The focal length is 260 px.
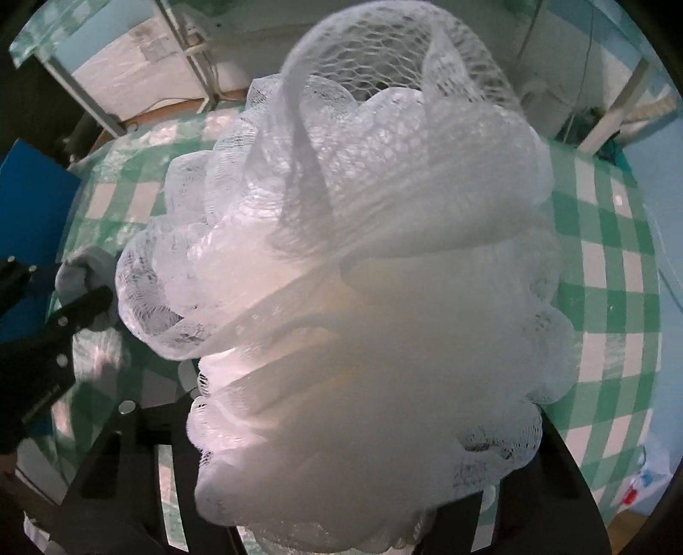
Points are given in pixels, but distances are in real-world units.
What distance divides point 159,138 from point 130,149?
0.038 metres

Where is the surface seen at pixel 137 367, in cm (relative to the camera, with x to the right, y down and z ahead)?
(-14.0, 6.5, 14.5)

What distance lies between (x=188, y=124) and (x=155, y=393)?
0.696 ft

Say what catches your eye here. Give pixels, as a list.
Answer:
- big white mesh bath pouf [367,299]
- small packet [639,487]

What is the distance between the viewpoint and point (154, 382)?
0.143 meters

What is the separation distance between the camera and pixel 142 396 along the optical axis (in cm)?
14.0

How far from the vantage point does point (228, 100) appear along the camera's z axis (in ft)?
2.259

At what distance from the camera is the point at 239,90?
662 millimetres

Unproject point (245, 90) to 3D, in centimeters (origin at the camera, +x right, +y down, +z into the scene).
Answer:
(-27.5, -60.0, 66.1)

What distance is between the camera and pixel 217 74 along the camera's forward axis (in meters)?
0.588

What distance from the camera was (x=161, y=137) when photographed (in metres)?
0.174

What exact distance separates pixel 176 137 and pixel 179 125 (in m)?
0.013

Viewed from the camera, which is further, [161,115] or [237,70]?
[161,115]

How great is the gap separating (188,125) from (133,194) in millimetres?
75

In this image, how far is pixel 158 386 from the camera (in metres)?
0.142

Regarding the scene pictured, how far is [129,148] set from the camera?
6.89 inches
